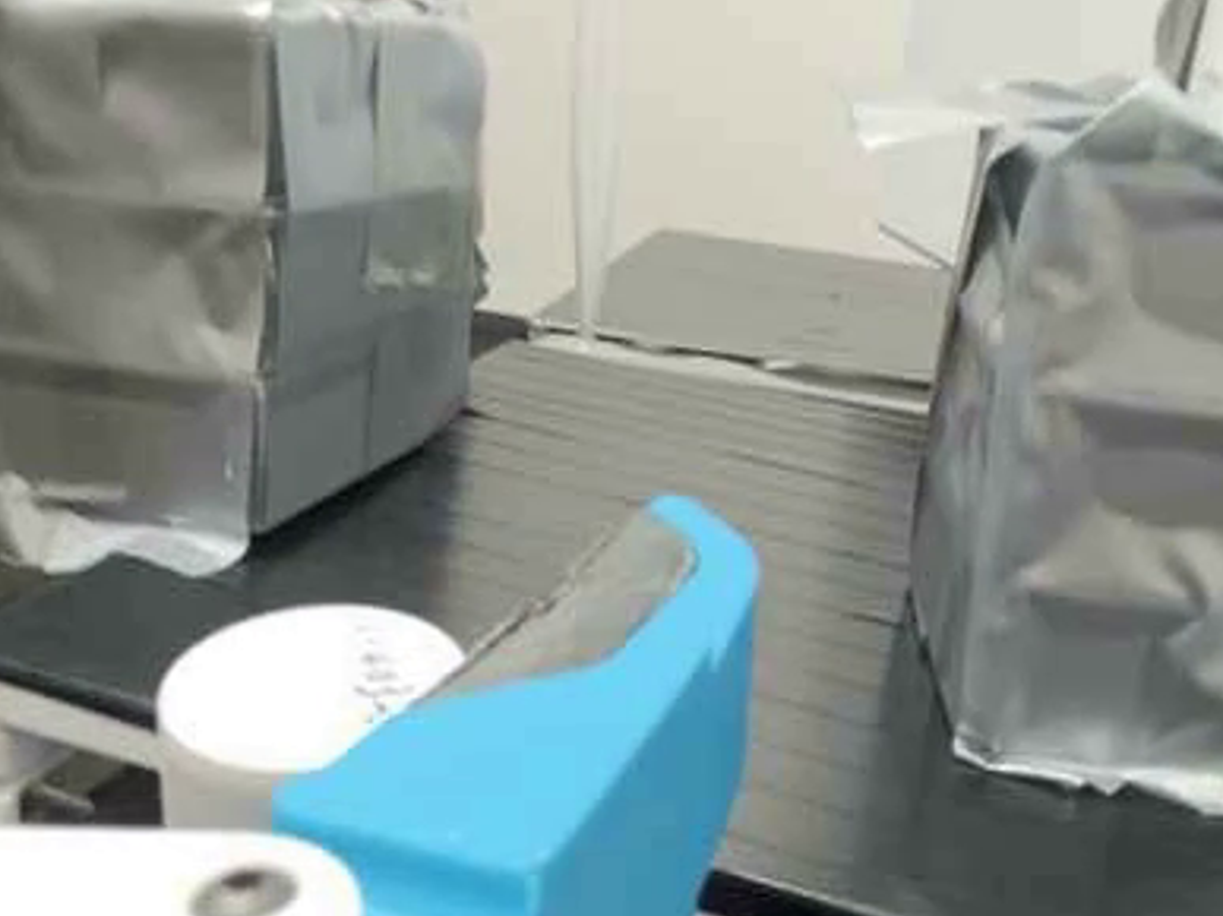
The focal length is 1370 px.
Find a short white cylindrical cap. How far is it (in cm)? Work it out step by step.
Pixel: (279, 693)
Edges: (161, 793), (379, 610)
Size in pixels = √((379 − 161)² + (793 − 610)²) = 285 px
Real size ≈ 3.8 cm
Distance from the camera = focal length × real size / size in pixels = 1370 × 3.8 / 285 = 18.3 cm
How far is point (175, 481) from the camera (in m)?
0.30
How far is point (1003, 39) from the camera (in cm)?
42.8
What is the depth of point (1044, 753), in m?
0.25
